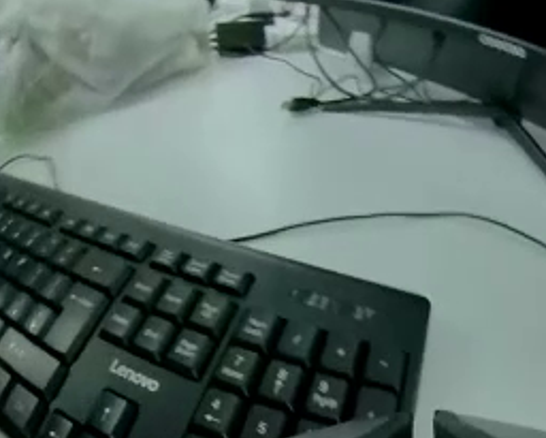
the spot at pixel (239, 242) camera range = 8.7 inches
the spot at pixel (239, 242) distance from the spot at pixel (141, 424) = 4.9 inches
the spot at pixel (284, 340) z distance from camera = 5.4 inches
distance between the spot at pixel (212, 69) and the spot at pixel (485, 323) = 20.2 inches
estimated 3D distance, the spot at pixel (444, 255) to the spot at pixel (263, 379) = 5.5 inches
